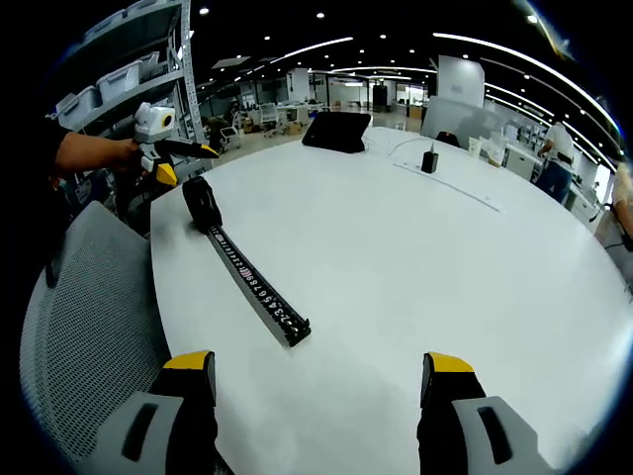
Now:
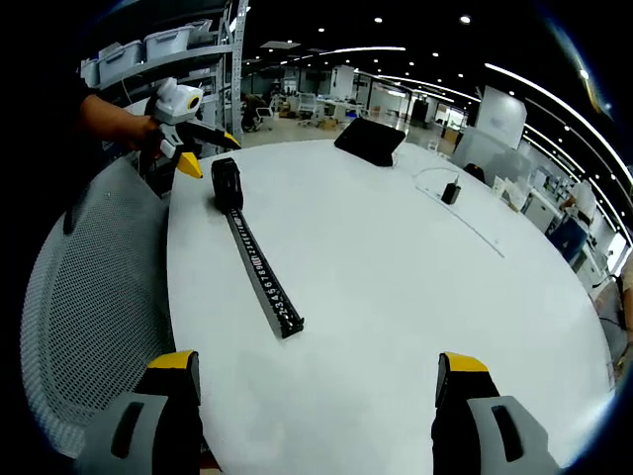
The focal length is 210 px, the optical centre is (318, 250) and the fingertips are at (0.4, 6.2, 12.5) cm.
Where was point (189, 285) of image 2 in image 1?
[181, 311]
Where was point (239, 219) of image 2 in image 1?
[221, 235]
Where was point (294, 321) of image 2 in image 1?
[299, 325]
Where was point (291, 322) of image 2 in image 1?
[295, 327]
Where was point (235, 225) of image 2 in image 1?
[218, 241]
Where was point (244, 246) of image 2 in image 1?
[230, 260]
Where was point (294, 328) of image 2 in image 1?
[300, 333]
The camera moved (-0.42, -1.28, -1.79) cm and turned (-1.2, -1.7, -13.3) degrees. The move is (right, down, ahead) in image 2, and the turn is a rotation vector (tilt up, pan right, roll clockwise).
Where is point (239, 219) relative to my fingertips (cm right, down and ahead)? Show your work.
In image 1: (221, 235)
Lens distortion: too large to triangulate
Depth: about 31.4 cm
Right of the camera: about -12.5 cm
Down from the camera: about -4.9 cm
Offset = (right, down, depth) - fingertips = (-12.5, -4.9, 31.4) - (0.4, 6.2, 12.5) = (-12.9, -11.1, 18.9) cm
If I closed now, would that point be between the fingertips? no
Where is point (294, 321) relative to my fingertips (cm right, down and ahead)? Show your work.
In image 1: (299, 325)
Lens distortion: small
With the camera's turn undone = (299, 325) rotated by (1.2, 1.7, 13.3) degrees = (289, 314)
Parallax in y = 314 - 321 = -7 px, too small to triangulate
Depth: about 19.7 cm
Right of the camera: about -2.4 cm
Down from the camera: about 7.0 cm
Offset = (right, down, depth) - fingertips = (-2.4, 7.0, 19.7) - (0.4, 6.2, 12.5) = (-2.8, 0.8, 7.2) cm
If I closed now, would that point be between the fingertips? no
